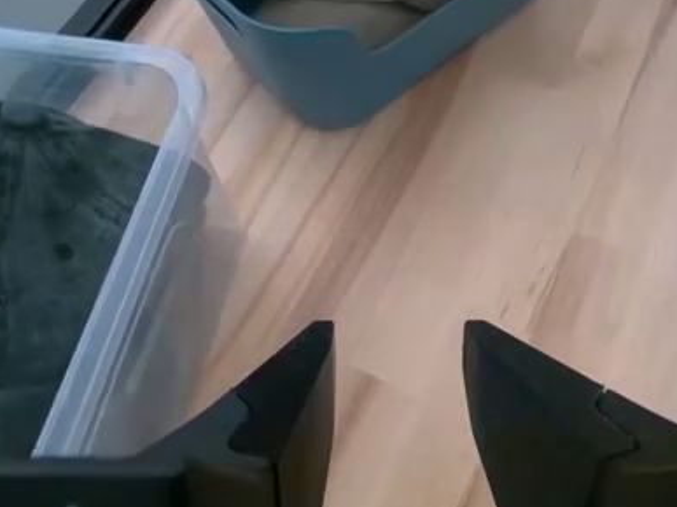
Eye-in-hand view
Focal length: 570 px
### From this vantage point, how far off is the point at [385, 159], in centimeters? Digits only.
39.6

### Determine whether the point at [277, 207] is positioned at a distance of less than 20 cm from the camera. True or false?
False

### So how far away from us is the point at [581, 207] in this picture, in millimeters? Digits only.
365

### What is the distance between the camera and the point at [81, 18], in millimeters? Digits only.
472

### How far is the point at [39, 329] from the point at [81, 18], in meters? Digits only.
0.333

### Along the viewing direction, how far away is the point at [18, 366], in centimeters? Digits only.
23.9

